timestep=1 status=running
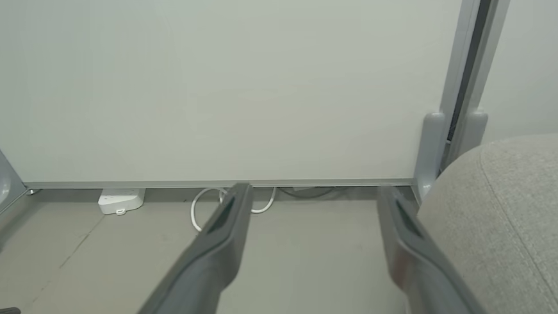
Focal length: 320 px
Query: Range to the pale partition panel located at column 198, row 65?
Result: roughly 586 mm
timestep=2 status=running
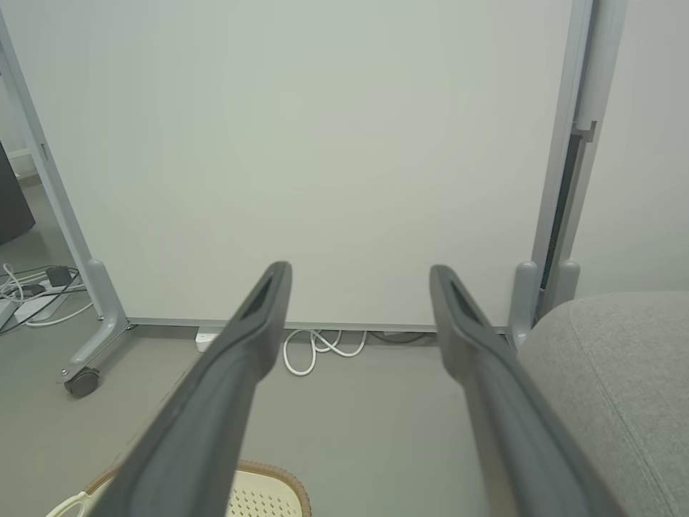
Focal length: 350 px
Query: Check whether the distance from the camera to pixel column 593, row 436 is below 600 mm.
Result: yes
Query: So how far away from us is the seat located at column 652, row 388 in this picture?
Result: roughly 265 mm
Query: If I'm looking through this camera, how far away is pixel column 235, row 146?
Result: roughly 658 mm
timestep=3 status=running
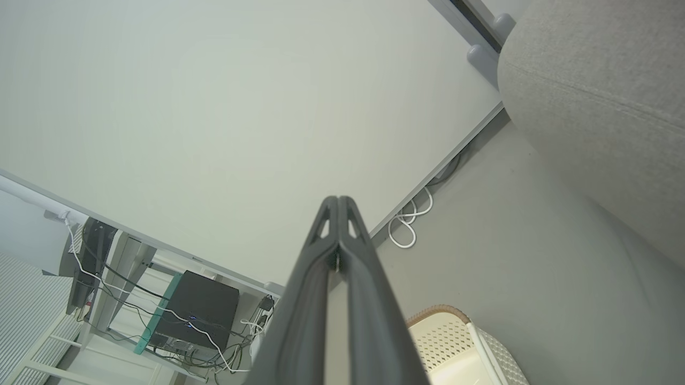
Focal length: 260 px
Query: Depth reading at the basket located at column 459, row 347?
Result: roughly 482 mm
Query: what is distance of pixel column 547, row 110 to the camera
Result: roughly 268 mm
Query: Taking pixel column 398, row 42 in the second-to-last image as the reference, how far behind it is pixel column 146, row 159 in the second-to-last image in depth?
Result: roughly 159 mm
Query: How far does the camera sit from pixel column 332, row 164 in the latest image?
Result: roughly 726 mm
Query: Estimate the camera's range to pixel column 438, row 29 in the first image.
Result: roughly 495 mm
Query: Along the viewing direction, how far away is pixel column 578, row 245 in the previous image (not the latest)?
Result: roughly 646 mm
